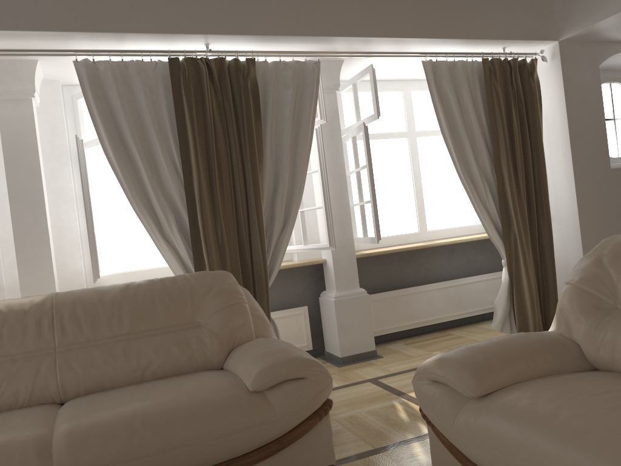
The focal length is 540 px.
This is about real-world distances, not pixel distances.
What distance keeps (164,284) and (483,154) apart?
271 centimetres

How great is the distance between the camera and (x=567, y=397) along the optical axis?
1575mm

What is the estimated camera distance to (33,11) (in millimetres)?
2929

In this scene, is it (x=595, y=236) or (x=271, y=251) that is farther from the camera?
(x=595, y=236)

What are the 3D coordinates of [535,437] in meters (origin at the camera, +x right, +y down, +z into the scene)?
(0.61, 0.56, 1.47)

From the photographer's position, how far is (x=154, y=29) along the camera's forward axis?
3159 mm

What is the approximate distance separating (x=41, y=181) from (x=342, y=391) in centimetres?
233

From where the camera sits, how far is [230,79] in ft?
11.4

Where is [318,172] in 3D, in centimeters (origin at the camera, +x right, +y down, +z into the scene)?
(6, -44, 392)

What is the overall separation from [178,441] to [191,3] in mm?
2510

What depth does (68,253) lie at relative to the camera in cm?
377

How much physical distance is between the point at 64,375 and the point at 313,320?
238 cm

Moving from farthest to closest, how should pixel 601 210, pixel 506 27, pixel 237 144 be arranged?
pixel 601 210 → pixel 506 27 → pixel 237 144

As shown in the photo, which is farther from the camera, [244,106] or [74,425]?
[244,106]

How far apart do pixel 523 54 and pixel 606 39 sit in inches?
29.5

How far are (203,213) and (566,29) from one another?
10.4 feet

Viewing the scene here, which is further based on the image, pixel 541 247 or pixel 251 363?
pixel 541 247

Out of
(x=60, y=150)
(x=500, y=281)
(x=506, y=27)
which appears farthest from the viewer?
(x=500, y=281)

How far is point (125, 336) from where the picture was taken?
247 centimetres

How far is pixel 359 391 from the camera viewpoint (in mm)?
3380

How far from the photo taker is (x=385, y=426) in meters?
2.76

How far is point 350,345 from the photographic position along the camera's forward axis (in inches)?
161

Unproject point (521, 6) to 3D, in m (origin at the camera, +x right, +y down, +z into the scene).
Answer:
(1.63, -1.75, 4.16)
